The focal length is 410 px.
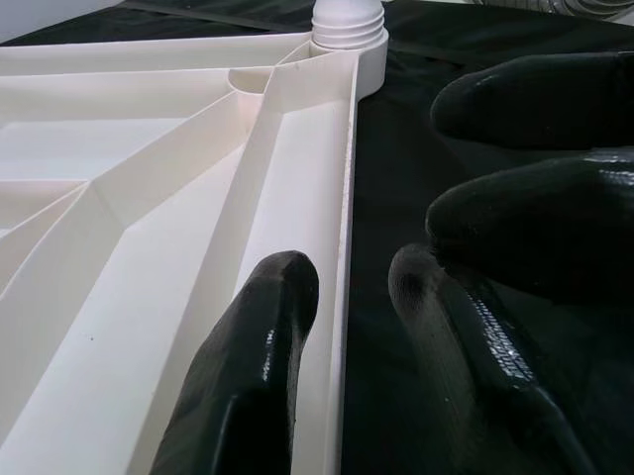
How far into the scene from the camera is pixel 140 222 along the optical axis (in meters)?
0.203

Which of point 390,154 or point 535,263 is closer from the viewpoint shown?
point 535,263

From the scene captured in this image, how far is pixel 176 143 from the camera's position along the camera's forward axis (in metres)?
0.220

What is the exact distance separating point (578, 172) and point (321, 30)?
0.238 meters

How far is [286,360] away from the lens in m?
0.063

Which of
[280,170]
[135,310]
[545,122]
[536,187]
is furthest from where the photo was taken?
[280,170]

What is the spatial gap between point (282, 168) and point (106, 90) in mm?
133

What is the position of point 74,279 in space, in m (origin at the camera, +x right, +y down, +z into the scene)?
(-0.102, 0.016, 0.166)

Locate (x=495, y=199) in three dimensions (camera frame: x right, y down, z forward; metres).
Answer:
(0.031, -0.007, 0.072)

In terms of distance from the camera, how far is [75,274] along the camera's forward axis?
0.548ft

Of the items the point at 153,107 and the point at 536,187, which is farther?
the point at 153,107

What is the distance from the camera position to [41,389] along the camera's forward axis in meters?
0.146

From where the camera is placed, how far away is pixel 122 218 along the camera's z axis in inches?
7.74

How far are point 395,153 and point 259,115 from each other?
0.264 feet

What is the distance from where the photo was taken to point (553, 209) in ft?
0.215

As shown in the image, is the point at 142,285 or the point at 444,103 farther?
the point at 142,285

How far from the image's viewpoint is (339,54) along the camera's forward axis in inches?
10.03

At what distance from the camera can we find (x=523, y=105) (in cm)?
12.0

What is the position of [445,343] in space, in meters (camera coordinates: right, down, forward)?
(0.021, 0.018, 0.068)

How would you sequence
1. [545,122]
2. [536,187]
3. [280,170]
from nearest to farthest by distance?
[536,187]
[545,122]
[280,170]

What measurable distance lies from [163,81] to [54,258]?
0.466ft

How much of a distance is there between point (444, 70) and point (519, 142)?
18.7 centimetres

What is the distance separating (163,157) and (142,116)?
2.92 inches
